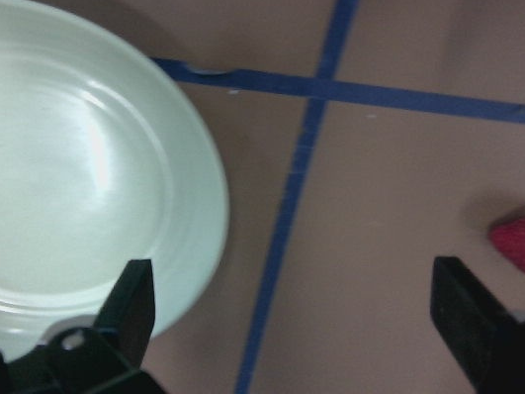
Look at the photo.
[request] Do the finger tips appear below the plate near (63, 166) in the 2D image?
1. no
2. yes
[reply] 2
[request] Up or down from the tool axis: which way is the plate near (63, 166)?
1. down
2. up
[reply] 2
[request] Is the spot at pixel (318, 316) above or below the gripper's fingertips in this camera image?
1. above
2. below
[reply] 2
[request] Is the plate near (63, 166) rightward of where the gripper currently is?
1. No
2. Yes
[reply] 1
